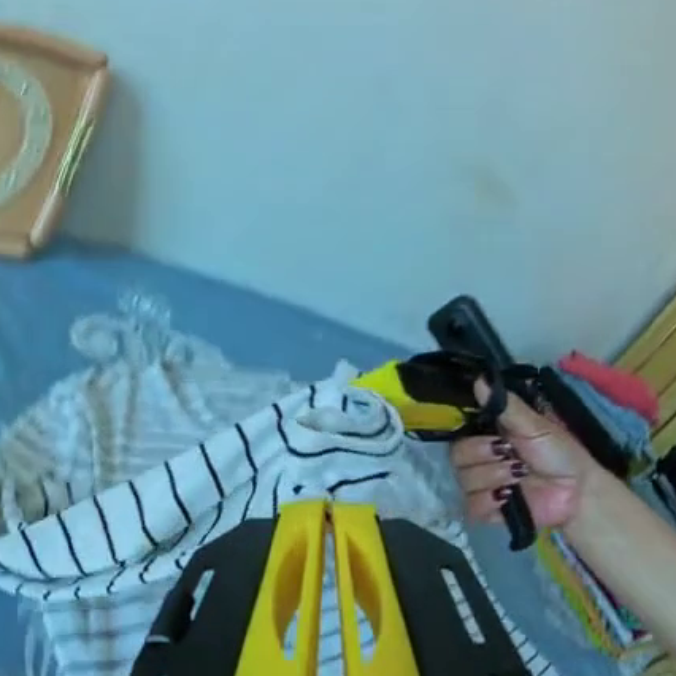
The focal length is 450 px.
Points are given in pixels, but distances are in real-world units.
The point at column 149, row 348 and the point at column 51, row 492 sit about 39 centimetres from each other.
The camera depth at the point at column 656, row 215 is 175 centimetres.
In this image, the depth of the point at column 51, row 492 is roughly 41 centimetres.
